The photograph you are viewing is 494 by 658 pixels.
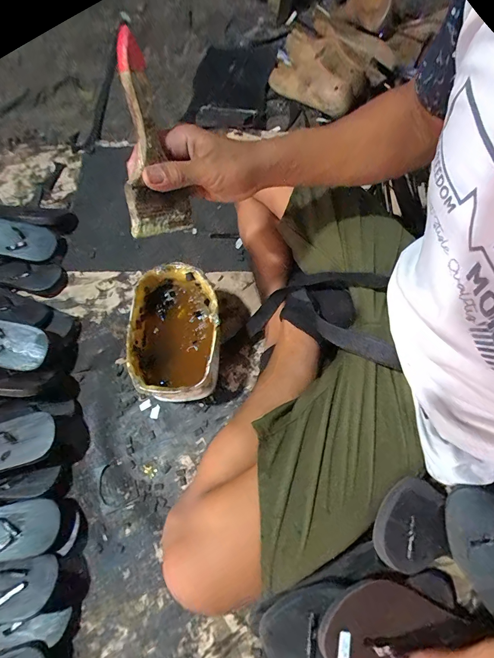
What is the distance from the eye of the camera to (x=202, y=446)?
1.746 feet

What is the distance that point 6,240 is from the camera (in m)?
0.620

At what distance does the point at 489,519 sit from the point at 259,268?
1.463ft

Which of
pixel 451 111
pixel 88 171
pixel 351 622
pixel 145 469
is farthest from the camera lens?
pixel 88 171

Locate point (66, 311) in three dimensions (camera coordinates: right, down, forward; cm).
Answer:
(-33.3, -3.1, 61.3)

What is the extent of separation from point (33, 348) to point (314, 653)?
0.543m

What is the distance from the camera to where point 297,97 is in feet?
2.398

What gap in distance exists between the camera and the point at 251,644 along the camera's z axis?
0.443 meters

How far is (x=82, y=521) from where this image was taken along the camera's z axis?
510 mm

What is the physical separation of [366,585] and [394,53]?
0.954 meters

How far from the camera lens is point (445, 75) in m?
0.296

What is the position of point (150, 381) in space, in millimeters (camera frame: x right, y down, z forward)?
(-149, 81, 514)

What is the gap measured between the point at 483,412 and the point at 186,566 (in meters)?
0.323

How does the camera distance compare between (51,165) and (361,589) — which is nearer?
(361,589)

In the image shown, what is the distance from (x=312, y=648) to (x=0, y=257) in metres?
0.758

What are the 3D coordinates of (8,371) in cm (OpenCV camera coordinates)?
(-37.5, 6.8, 52.3)

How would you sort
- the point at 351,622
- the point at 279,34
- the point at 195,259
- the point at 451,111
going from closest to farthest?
the point at 451,111
the point at 351,622
the point at 195,259
the point at 279,34

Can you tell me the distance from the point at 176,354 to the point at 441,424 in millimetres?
373

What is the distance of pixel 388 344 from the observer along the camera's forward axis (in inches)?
15.93

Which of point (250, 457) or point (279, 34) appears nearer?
point (250, 457)

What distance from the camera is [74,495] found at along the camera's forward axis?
52.1cm

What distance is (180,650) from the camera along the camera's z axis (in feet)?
1.448

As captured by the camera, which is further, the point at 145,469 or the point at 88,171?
the point at 88,171
